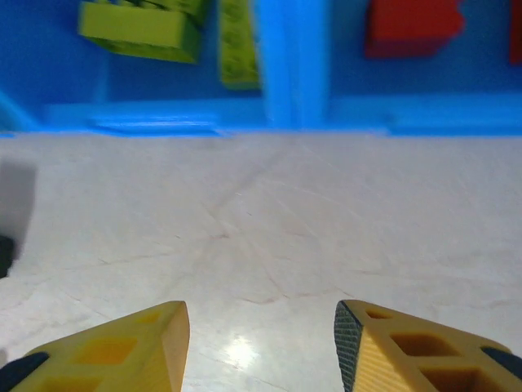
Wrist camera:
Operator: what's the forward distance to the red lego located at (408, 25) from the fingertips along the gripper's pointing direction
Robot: 4.3 in.
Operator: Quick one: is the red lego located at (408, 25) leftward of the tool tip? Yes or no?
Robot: No.
